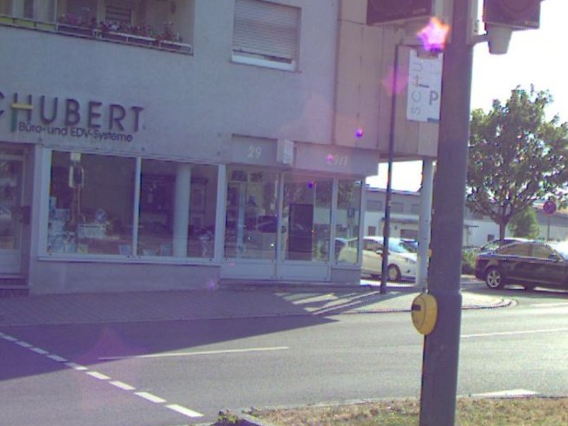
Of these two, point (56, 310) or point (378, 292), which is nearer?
point (56, 310)

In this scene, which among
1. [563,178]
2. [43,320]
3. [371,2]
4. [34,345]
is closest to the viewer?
[371,2]

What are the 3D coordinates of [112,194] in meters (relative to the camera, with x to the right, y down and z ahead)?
(-4.57, -0.47, 22.70)

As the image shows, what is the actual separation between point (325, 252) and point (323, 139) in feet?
8.37

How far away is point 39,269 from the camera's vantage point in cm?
1601

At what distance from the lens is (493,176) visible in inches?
1452

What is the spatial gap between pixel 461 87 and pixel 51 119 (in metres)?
12.8

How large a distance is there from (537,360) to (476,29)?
22.9 feet

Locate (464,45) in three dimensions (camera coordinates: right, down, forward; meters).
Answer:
(0.89, -0.79, 4.31)

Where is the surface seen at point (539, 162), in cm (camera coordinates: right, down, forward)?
(1015, -190, 3458)

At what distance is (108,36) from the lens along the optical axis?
54.4 feet

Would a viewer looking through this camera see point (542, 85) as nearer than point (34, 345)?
No

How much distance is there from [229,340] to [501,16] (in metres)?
7.60

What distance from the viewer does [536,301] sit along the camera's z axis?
18834 mm

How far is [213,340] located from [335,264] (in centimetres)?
914

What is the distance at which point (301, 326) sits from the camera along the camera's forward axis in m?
13.1

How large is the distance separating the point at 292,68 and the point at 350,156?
238cm

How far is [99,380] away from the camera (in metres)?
8.11

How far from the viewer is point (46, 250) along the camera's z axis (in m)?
16.1

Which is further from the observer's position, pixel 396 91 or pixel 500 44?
pixel 396 91

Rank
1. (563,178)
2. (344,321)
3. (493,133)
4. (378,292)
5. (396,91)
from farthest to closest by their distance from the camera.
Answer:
(563,178), (493,133), (396,91), (378,292), (344,321)

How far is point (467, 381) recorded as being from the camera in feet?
27.8

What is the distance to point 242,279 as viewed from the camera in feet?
59.6
